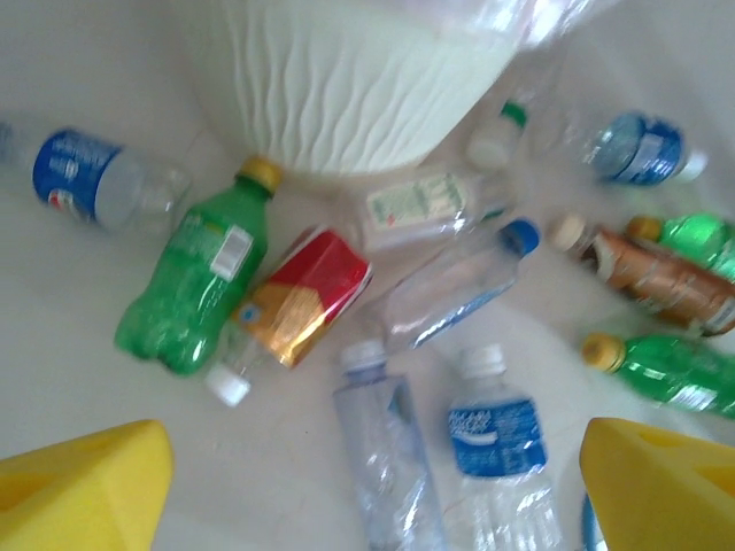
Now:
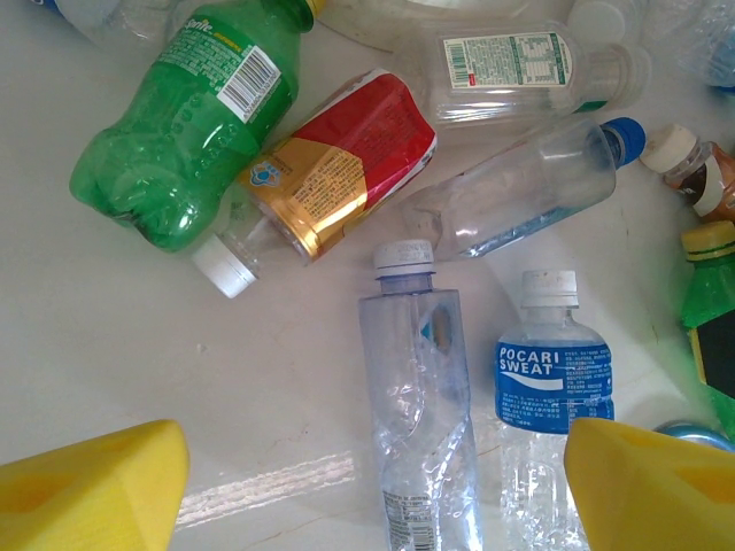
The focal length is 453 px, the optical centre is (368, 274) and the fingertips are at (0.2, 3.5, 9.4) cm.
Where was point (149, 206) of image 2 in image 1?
[170, 347]
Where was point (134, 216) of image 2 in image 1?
[161, 357]
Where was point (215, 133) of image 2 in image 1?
[211, 291]
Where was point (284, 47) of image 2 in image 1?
[254, 218]
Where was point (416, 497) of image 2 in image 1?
[393, 542]
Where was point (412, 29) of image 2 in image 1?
[343, 193]
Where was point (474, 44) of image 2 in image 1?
[389, 195]
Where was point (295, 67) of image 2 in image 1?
[264, 229]
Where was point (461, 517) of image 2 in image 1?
out of view
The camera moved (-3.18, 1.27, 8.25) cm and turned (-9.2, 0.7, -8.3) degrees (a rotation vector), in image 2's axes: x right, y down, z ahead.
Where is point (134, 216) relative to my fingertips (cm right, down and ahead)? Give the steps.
Match in image 1: (161, 357)
Lens distortion: small
With the camera's turn undone = (161, 357) rotated by (9.2, -0.7, 8.3) degrees = (152, 253)
Shift in y = 253 - 216 = 37 px
Pixels from centre = 253 - 274 = -21 px
Depth = (focal length * move down - pixels from centre * move ahead) / shift = (453 * 1.27 - (-21) * 8.25) / 37 = (575.31 - (-173.25)) / 37 = 748.56 / 37 = 20.2 cm
Right of the camera = (x - centre x) * depth / focal length = (134 - 368) * 20.2 / 453 = -10.4 cm
Down from the camera = (y - centre y) * depth / focal length = (216 - 274) * 20.2 / 453 = -2.6 cm
Offset = (right, down, depth) - fingertips = (-10.4, -2.6, 20.2) - (0.2, 3.5, 9.4) = (-10.6, -6.1, 10.8) cm
Would closing now pinch that exact spot? no
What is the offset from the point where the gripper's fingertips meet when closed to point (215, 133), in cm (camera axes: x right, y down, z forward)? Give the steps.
Match in image 1: (211, 291)
Lens distortion: small
With the camera's turn undone = (211, 291) rotated by (9.2, -0.7, 8.3) degrees = (208, 194)
Shift in y = 194 - 133 = 61 px
Pixels from centre = 194 - 274 = -80 px
Depth = (focal length * move down - pixels from centre * move ahead) / shift = (453 * 1.27 - (-80) * 8.25) / 61 = (575.31 - (-660)) / 61 = 1235.31 / 61 = 20.3 cm
Right of the camera = (x - centre x) * depth / focal length = (215 - 368) * 20.3 / 453 = -6.9 cm
Down from the camera = (y - centre y) * depth / focal length = (133 - 274) * 20.3 / 453 = -6.3 cm
Offset = (right, down, depth) - fingertips = (-6.9, -6.3, 20.3) - (0.2, 3.5, 9.4) = (-7.1, -9.8, 10.9) cm
Would closing now pinch that exact spot? no
